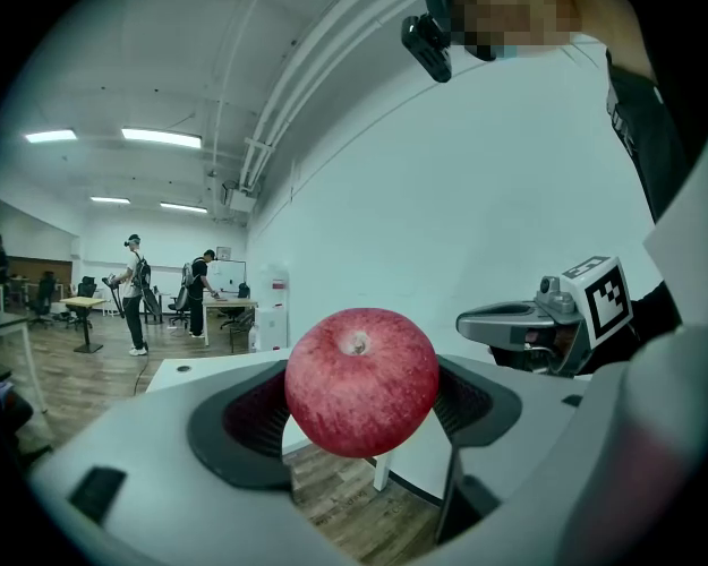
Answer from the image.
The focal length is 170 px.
Where along the depth axis is the spot at (316, 187), counting from the camera? (Unit: m) Roughly 1.44 meters
If I'm looking through this camera, how far away is the spot at (229, 310)? (Unit: m) Roughly 3.88 meters
Which has the larger distance to the camera, the spot at (317, 152) or the spot at (493, 143)? The spot at (317, 152)
